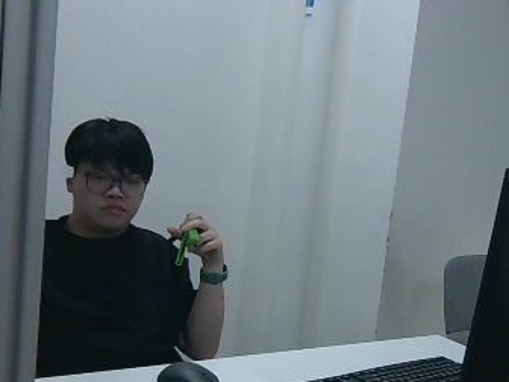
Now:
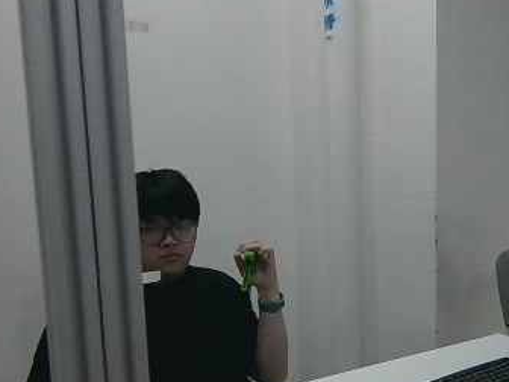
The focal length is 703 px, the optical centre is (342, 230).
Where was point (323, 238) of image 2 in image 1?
[275, 222]
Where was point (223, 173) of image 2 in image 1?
[181, 141]
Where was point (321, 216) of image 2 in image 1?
[276, 198]
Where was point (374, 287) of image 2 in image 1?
[321, 277]
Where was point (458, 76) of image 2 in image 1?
[431, 74]
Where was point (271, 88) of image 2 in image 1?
[242, 62]
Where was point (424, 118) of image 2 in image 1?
[393, 112]
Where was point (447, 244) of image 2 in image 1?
[399, 242]
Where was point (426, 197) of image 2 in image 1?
[384, 192]
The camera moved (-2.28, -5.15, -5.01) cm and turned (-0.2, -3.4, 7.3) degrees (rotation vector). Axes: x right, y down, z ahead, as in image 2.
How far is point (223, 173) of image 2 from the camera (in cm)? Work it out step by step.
Same point in image 1: (181, 141)
Lens distortion: small
Corrected for the turn = (181, 141) rotated by (0.2, 3.4, -7.3) degrees = (214, 158)
Parallax in y = 158 - 173 = -15 px
Pixels from centre = 158 - 230 = -72 px
Depth = (focal length * move down - pixels from centre * move ahead) / parallax = (703 * (-5.15) - (-72) * (-5.01)) / (-15) = (-3620.45 - 360.72) / (-15) = -3981.17 / (-15) = 265.4 cm
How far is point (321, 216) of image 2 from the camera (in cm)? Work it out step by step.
Same point in image 1: (276, 198)
Lens distortion: small
Corrected for the turn = (276, 198) rotated by (0.2, 3.4, -7.3) degrees = (314, 202)
Parallax in y = 202 - 216 = -14 px
Pixels from centre = 202 - 230 = -28 px
Depth = (focal length * move down - pixels from centre * move ahead) / parallax = (703 * (-5.15) - (-28) * (-5.01)) / (-14) = (-3620.45 - 140.28) / (-14) = -3760.73 / (-14) = 268.6 cm
